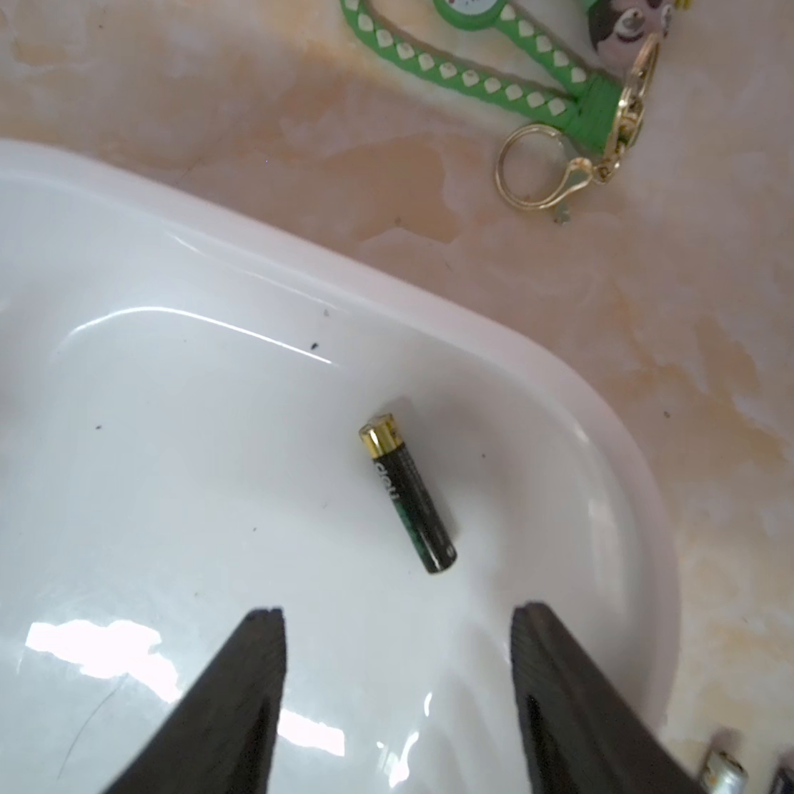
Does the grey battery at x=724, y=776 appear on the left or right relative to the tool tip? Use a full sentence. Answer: From the hand's current position, the grey battery at x=724, y=776 is to the right.
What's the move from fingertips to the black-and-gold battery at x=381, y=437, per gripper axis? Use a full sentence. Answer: Expressed in the hand's own frame, the displacement to the black-and-gold battery at x=381, y=437 is 0.4 centimeters left, 1.3 centimeters up and 5.1 centimeters forward.
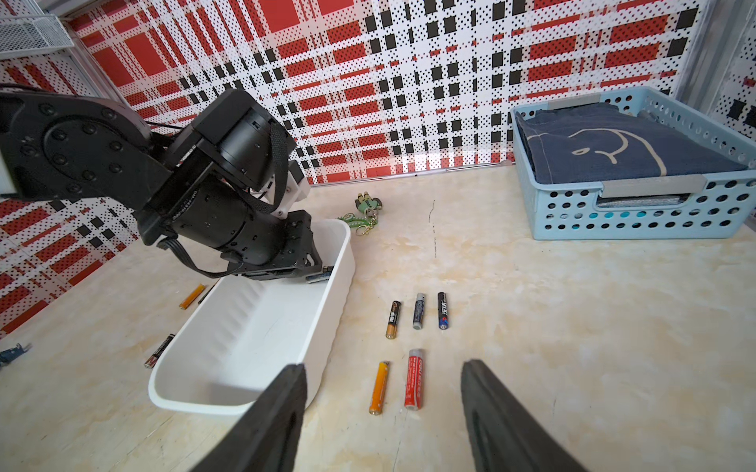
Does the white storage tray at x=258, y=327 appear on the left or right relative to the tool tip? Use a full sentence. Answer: From the hand's current position, the white storage tray is to the left.
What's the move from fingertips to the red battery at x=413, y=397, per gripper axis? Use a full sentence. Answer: Expressed in the hand's own frame, the displacement to the red battery at x=413, y=397 is 2.8 centimeters right, 14.0 centimeters down and 8.7 centimeters forward.
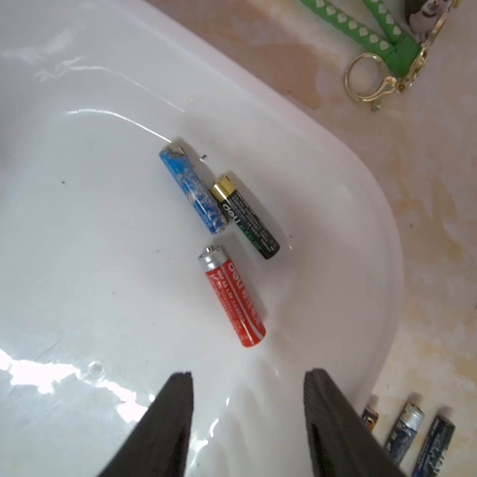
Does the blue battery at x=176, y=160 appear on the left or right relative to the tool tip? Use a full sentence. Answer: From the hand's current position, the blue battery at x=176, y=160 is to the left.
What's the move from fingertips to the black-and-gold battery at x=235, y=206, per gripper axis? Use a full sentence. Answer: Expressed in the hand's own frame, the displacement to the black-and-gold battery at x=235, y=206 is 0.6 centimeters left, 3.8 centimeters up and 6.1 centimeters forward.
